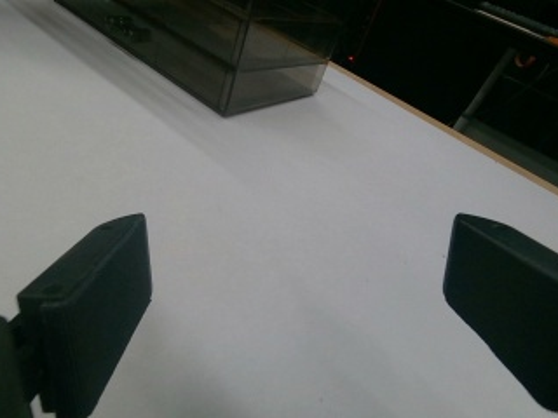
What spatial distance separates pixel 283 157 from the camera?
0.859 ft

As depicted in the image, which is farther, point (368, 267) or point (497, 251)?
point (368, 267)

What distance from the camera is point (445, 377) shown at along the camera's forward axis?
0.530ft

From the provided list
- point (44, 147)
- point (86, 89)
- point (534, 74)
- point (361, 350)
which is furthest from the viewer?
point (534, 74)

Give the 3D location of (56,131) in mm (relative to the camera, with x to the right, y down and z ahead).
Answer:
(-122, -43, 203)

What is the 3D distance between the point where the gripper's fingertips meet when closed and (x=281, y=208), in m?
0.104

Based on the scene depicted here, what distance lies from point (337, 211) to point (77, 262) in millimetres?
180

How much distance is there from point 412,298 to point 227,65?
0.189 meters

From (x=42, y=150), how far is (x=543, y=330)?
21.2cm

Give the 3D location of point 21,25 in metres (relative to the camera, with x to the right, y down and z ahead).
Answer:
(-0.204, -0.146, 0.292)

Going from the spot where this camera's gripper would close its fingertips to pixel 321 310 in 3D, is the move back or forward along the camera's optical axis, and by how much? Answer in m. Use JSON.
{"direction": "forward", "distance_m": 0.054}

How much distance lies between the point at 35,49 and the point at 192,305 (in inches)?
9.61

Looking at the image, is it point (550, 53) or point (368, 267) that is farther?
point (550, 53)

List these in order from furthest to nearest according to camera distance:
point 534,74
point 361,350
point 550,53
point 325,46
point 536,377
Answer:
point 534,74
point 550,53
point 325,46
point 361,350
point 536,377

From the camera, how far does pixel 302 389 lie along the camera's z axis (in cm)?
13.6

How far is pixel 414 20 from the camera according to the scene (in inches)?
68.82

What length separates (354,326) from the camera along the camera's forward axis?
0.167m

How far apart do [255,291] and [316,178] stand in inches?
4.43

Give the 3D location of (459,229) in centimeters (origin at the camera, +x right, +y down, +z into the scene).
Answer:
(4.5, 0.5, 9.6)

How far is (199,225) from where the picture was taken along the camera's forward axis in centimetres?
18.3

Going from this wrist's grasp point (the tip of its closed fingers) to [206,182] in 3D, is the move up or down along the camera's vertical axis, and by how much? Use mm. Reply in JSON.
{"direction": "up", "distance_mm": 22}

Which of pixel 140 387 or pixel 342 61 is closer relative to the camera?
pixel 140 387

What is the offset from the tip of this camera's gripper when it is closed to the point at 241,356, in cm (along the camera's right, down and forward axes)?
(-1.9, 4.7, 2.5)

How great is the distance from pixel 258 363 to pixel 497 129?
177.9 cm

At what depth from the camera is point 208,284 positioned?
15.7cm

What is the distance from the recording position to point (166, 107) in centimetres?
26.4

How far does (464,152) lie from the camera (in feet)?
1.269
